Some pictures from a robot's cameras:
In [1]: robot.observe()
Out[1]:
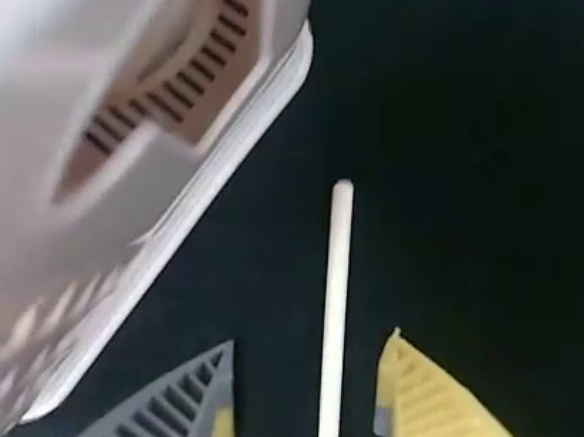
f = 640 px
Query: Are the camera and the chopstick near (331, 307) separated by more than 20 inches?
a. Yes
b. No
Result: b
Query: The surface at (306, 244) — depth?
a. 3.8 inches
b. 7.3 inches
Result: b
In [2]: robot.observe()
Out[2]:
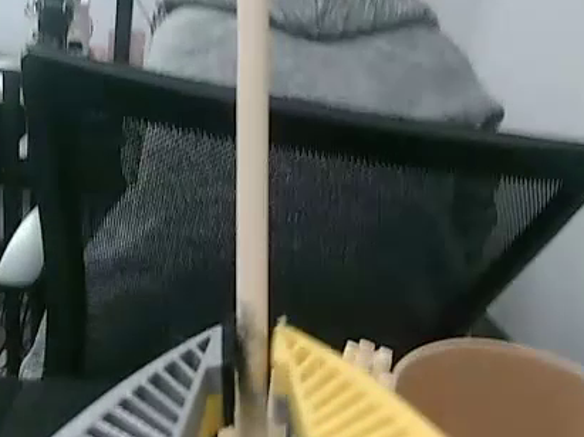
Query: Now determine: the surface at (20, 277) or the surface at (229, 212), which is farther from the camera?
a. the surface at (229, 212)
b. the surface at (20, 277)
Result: b
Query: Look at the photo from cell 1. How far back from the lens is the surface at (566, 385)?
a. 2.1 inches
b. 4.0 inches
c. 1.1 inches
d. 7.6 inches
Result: d
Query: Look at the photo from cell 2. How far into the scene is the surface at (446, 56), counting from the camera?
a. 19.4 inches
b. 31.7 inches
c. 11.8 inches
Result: b
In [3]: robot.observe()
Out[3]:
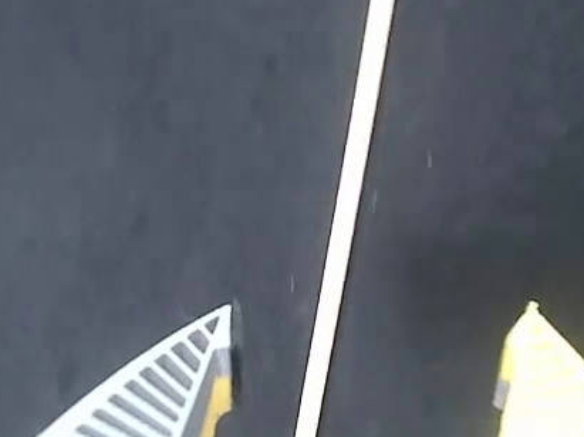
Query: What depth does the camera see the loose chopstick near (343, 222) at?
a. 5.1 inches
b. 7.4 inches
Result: b
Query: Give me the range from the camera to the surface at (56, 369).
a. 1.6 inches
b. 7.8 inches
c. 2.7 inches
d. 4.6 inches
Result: b
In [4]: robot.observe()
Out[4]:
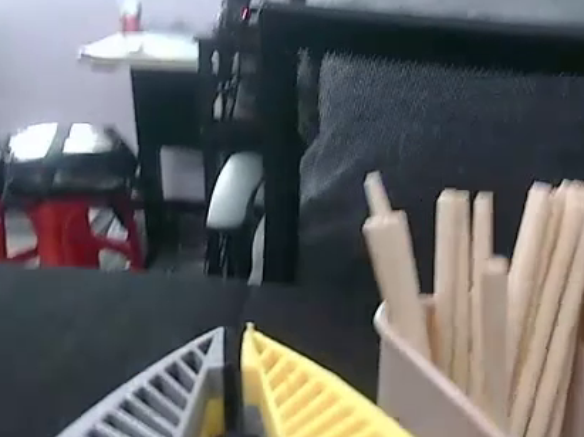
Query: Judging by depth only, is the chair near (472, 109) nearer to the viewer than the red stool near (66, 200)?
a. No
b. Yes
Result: b
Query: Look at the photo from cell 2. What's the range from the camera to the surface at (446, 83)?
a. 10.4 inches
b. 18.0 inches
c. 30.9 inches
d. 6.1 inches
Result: c
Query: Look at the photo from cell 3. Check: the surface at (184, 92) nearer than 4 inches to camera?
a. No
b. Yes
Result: a
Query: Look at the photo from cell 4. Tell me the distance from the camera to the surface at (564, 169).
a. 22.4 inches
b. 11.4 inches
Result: a
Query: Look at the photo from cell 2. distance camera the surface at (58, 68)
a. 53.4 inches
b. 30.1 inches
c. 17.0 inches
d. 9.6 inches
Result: c
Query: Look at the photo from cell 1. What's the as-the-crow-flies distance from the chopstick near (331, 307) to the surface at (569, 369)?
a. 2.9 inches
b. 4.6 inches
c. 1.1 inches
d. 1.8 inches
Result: a
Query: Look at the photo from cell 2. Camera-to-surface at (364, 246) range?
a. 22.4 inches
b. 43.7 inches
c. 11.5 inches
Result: a
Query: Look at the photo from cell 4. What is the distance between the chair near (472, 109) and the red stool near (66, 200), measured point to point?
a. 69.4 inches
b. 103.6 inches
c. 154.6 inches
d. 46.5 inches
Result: d
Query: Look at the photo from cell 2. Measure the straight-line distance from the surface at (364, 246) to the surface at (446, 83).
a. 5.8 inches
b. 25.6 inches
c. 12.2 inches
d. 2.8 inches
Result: c
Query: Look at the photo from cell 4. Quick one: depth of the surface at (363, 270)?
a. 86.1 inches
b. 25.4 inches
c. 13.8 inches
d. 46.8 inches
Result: b
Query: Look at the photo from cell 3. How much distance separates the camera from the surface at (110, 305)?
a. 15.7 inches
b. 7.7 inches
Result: b
